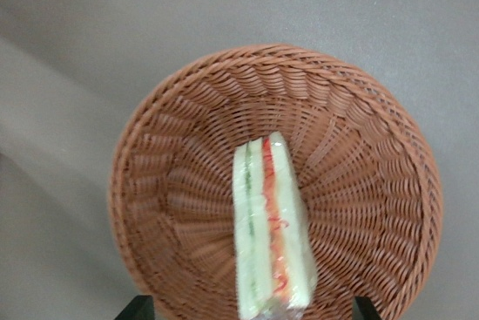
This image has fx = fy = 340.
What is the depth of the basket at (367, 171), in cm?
30.6
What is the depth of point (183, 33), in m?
0.311
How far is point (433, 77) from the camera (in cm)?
29.9
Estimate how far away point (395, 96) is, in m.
0.307
